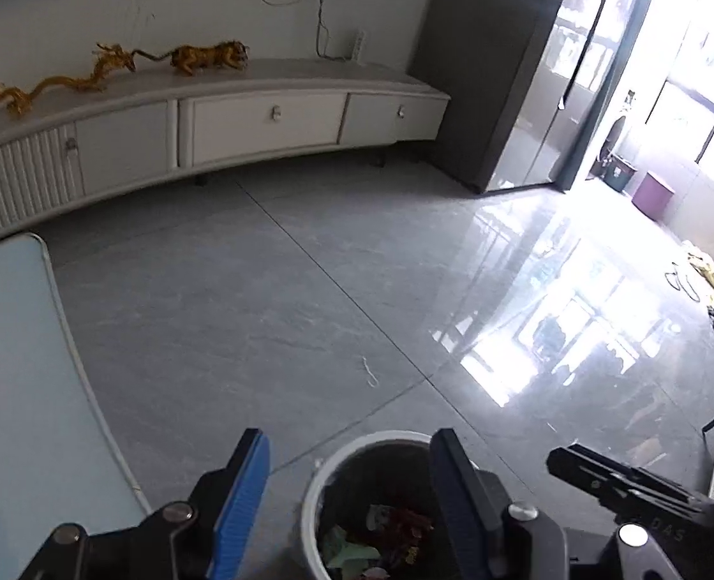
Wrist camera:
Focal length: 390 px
Query: Next: the point at (292, 549) or the point at (168, 191), which is closer to the camera?
A. the point at (168, 191)
B. the point at (292, 549)
Result: B. the point at (292, 549)
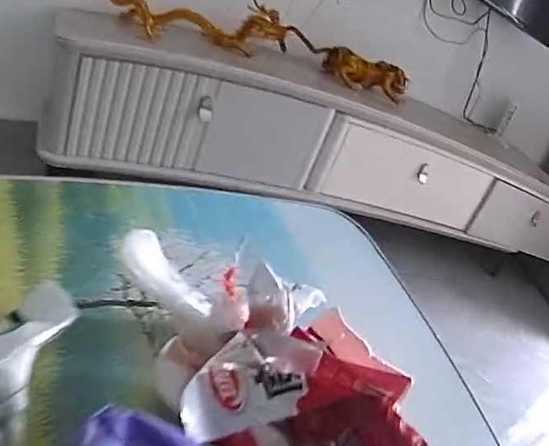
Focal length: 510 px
Query: Next: the point at (401, 174) or the point at (494, 406), which is closer to the camera?
A. the point at (401, 174)
B. the point at (494, 406)
Result: B. the point at (494, 406)
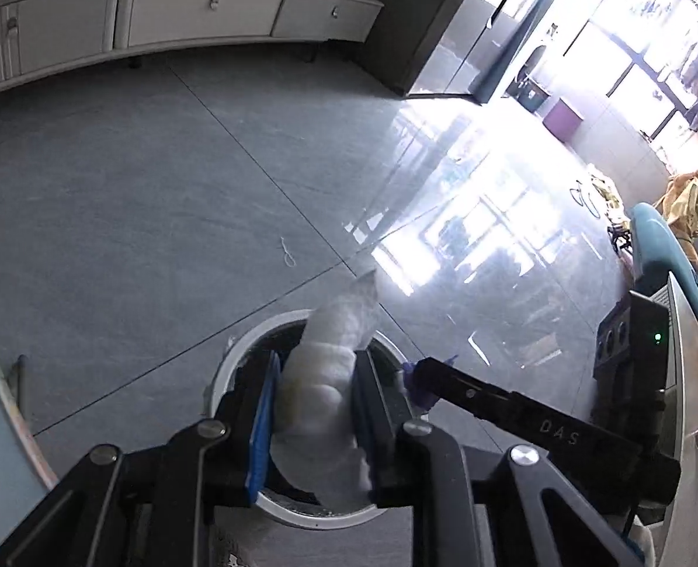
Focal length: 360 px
Query: Next: the point at (554, 424) or the point at (99, 291), which is closer to the camera?
A. the point at (554, 424)
B. the point at (99, 291)
Result: A. the point at (554, 424)
